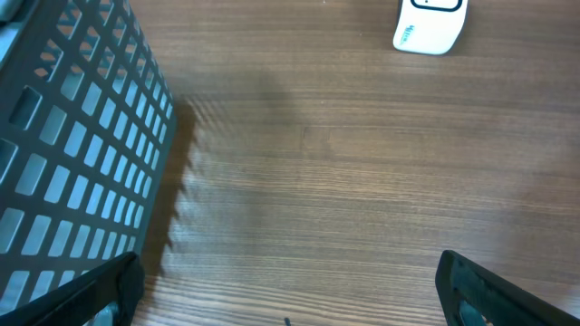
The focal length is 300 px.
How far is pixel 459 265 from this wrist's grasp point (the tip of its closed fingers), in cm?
5.1

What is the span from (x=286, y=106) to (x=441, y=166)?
23.5 centimetres

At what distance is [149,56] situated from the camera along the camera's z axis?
0.320 m

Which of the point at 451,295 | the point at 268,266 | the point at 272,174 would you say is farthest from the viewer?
the point at 272,174

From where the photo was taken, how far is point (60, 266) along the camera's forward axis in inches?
8.74

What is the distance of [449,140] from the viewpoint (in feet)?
1.356

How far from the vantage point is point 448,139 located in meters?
0.414

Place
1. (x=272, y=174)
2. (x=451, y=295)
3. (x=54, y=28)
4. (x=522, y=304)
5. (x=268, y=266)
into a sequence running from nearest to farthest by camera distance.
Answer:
(x=522, y=304), (x=451, y=295), (x=54, y=28), (x=268, y=266), (x=272, y=174)

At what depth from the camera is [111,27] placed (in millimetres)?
248

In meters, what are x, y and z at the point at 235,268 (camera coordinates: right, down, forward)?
(-0.068, 0.130, 0.364)

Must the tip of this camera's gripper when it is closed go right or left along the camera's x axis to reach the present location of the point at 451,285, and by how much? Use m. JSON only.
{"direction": "right", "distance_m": 0.049}

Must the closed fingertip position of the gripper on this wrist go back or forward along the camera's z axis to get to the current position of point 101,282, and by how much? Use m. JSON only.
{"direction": "back", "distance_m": 0.019}

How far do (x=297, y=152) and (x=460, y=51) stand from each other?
31.5 cm

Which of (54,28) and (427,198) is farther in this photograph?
(427,198)

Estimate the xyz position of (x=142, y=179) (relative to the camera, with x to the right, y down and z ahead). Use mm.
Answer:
(-170, 18, 337)

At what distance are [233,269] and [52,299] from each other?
0.316 m

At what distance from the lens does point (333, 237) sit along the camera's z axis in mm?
372

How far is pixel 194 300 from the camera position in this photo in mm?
353

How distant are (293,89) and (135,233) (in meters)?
0.293

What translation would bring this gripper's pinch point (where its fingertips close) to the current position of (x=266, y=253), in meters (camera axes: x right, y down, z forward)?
(-0.028, 0.079, 0.274)

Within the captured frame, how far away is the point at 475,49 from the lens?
18.42 inches

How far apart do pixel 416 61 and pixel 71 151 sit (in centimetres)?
46.6

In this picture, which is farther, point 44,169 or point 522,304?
point 44,169

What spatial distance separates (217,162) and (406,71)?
32.2 centimetres

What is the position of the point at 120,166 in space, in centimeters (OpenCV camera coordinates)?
(-16.6, 0.2, 28.6)

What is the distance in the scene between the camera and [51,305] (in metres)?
0.063

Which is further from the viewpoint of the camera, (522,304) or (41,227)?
(41,227)
